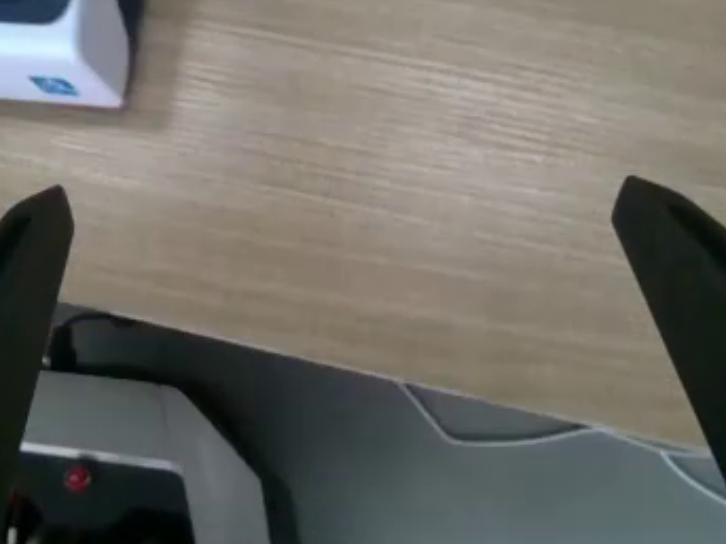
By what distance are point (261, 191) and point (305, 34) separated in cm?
7.5

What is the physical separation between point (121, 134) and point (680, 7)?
0.825 ft

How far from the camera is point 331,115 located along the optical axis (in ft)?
1.002

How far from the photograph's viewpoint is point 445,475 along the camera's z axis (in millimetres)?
1014

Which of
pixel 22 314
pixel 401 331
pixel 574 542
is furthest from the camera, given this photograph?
pixel 574 542

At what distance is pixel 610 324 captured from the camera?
29.7 cm

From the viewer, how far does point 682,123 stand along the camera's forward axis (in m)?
0.303

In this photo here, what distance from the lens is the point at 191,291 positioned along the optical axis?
30.0cm

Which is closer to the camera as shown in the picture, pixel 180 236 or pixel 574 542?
pixel 180 236

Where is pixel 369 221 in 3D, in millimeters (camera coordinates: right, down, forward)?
(2, -22, 302)

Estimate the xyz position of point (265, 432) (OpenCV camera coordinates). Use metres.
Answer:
(-0.146, 0.236, 1.017)

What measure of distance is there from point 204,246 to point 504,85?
14.9 centimetres

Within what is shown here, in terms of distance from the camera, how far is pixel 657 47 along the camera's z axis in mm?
306

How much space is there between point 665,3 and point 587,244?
0.363 ft

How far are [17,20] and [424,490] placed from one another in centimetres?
89.0

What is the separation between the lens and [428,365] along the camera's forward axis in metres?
0.296

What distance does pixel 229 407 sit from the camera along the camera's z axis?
1.021 metres

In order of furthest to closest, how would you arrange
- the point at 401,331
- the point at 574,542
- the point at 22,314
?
the point at 574,542, the point at 401,331, the point at 22,314

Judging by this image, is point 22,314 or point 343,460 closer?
point 22,314

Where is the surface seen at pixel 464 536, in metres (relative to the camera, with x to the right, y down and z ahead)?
(0.138, 0.370, 1.005)

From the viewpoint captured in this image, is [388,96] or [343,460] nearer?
[388,96]

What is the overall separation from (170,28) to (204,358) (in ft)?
2.533

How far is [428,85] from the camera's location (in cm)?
30.6
